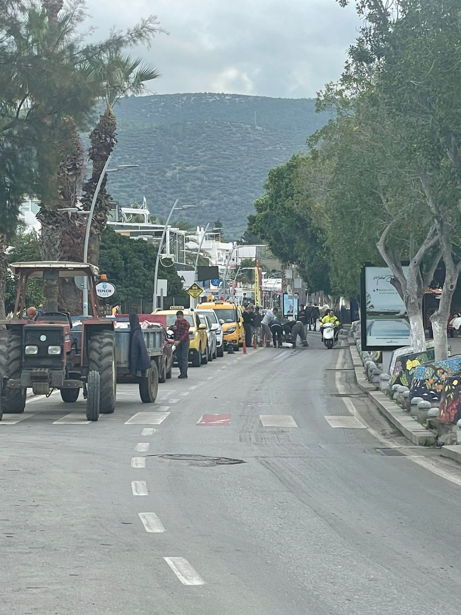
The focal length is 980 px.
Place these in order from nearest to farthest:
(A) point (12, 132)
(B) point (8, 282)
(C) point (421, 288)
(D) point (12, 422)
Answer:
(D) point (12, 422)
(A) point (12, 132)
(C) point (421, 288)
(B) point (8, 282)

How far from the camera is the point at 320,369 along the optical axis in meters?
32.4

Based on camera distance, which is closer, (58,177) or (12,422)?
(12,422)

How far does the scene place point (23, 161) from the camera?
73.2 ft

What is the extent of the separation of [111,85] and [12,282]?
113 ft

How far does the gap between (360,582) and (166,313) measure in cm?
2803

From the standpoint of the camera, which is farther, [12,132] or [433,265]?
[433,265]

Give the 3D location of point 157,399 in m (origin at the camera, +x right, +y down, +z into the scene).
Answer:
(-1.55, 1.96, 20.91)

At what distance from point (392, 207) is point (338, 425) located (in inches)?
544

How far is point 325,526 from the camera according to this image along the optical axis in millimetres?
8172

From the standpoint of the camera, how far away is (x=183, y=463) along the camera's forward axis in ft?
38.6

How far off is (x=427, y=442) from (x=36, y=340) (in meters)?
6.69

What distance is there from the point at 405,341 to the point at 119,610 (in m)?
23.7

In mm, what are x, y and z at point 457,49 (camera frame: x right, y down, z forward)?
(3608, -4102, 15609)

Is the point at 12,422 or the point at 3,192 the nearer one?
the point at 12,422

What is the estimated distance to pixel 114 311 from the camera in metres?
30.0

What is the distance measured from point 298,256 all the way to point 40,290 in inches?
914

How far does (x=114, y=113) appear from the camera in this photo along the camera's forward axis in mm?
40750

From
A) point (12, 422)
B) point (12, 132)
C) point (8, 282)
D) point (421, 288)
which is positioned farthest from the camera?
point (8, 282)

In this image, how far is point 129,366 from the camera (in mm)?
18719

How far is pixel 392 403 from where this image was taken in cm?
1947

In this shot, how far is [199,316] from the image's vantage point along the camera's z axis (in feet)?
119

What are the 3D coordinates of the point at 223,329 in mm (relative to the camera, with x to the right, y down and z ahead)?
(-329, 1015, 44844)
